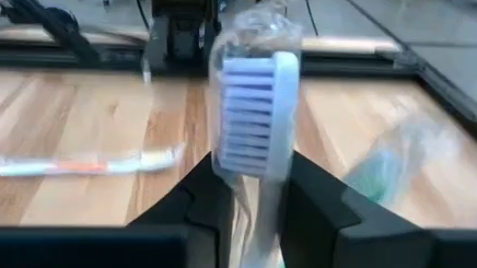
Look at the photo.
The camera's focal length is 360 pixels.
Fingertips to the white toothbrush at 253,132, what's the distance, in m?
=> 0.030 meters.
